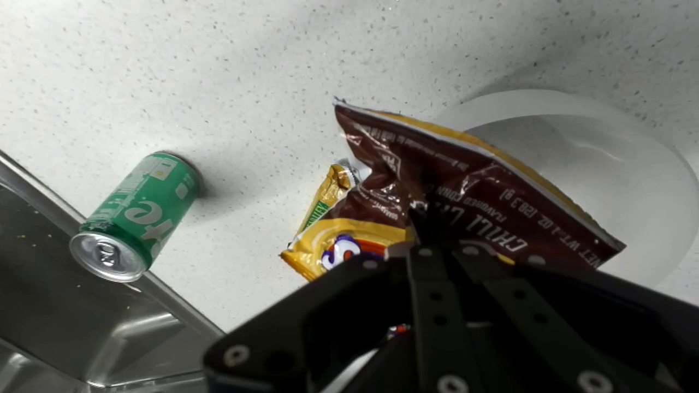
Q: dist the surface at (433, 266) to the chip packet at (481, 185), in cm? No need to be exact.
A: 5
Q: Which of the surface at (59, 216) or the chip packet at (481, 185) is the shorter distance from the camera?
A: chip packet at (481, 185)
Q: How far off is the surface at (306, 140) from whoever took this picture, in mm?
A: 334
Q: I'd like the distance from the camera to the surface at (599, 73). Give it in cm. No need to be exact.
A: 27
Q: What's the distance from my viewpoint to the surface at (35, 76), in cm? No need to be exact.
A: 34
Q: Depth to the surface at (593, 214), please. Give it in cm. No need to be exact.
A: 32
